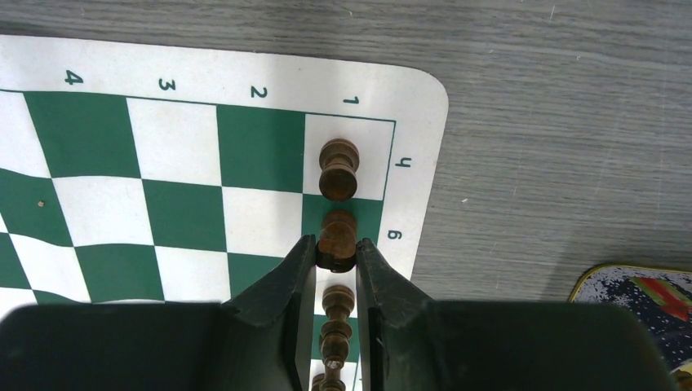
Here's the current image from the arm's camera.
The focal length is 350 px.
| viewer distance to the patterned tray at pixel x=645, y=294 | 16 cm |
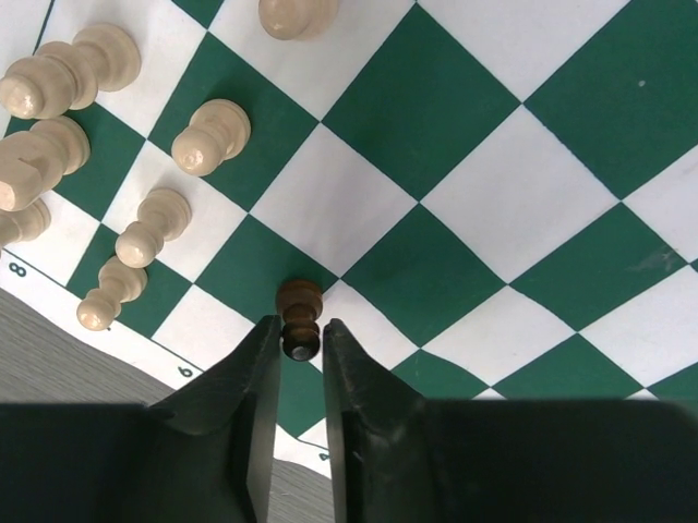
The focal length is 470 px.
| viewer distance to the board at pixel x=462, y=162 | 13 cm |
